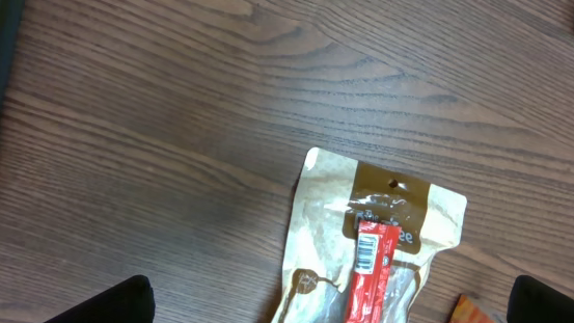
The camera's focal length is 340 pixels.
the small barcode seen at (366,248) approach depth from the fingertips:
14.1 cm.
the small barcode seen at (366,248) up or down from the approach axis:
Down.
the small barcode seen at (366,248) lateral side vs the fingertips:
Right.
